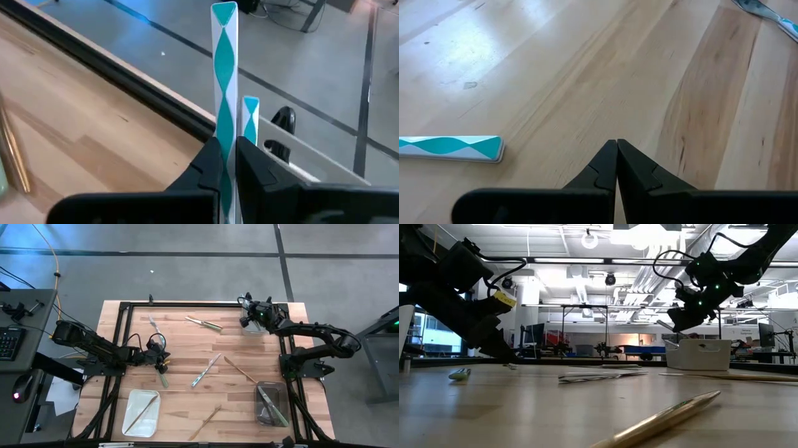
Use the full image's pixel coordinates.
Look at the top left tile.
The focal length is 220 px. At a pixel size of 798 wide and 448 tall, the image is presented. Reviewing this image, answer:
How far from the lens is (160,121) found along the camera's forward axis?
260mm

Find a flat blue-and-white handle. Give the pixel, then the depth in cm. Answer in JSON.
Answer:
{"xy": [223, 70], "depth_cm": 9.2}

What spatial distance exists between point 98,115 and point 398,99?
107.66 inches

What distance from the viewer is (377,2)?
3.930 meters

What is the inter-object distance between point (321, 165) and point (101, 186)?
7.55 inches

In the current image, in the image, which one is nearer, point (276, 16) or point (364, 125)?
point (364, 125)

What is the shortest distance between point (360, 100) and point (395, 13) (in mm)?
3101

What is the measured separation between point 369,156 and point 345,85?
2.634 ft

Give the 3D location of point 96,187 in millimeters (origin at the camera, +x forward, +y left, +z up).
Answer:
(200, 95, -70)

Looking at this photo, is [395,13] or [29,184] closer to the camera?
[29,184]

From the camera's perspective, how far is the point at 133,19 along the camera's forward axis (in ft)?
6.594

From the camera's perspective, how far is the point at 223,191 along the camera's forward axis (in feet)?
0.304

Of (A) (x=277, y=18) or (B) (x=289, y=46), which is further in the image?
(A) (x=277, y=18)

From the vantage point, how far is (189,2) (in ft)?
8.094

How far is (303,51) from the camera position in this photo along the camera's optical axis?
2270mm

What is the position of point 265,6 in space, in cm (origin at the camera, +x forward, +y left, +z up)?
(281.2, -88.2, 141.0)

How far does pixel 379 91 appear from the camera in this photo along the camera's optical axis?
205.8 centimetres

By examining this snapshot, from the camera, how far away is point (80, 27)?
1795mm
